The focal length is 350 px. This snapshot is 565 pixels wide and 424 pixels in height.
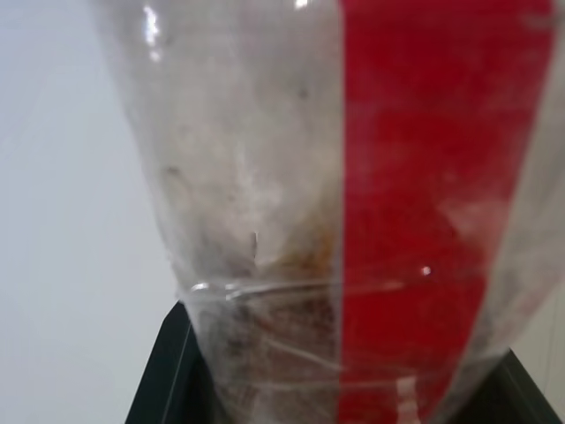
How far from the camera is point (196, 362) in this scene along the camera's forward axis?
0.213 ft

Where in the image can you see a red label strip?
(425, 177)

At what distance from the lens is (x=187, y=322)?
0.07 m
